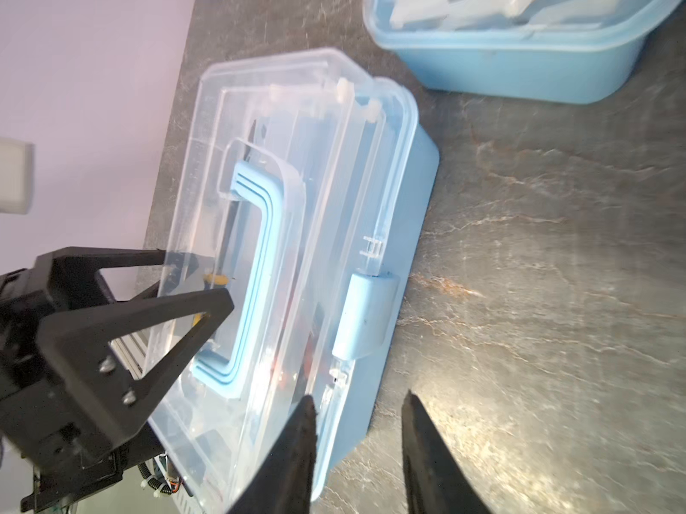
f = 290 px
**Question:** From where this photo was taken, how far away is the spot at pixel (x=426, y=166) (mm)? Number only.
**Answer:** 211

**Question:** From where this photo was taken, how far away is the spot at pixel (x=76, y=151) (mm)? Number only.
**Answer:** 503

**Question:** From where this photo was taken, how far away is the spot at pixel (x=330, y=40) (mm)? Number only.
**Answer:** 307

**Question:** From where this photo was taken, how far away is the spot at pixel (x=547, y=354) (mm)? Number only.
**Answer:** 180

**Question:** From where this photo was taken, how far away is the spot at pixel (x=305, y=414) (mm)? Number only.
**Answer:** 88

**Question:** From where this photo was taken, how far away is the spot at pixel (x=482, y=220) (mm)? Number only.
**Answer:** 207

